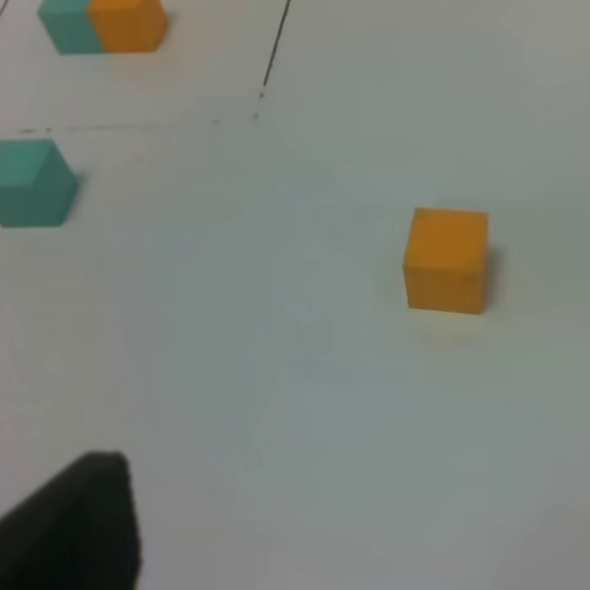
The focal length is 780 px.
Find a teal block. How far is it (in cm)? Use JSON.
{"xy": [64, 9], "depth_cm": 57.4}
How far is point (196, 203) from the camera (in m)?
0.493
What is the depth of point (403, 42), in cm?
57.5
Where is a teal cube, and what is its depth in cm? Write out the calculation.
Location: (25, 182)
Opposite edges: (25, 140), (25, 226)
Span in pixels = 226 - 140 = 86 px
Actual span: about 5.4 cm
Depth = focal length * actual span / span in pixels = 780 * 5.4 / 86 = 49.0 cm
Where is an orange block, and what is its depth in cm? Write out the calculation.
Location: (445, 255)
Opposite edges: (442, 309), (448, 210)
Span in pixels = sqrt((448 - 442)^2 + (309 - 210)^2) = 99 px
Actual span: about 5.3 cm
Depth = focal length * actual span / span in pixels = 780 * 5.3 / 99 = 41.8 cm
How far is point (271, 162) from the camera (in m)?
0.510
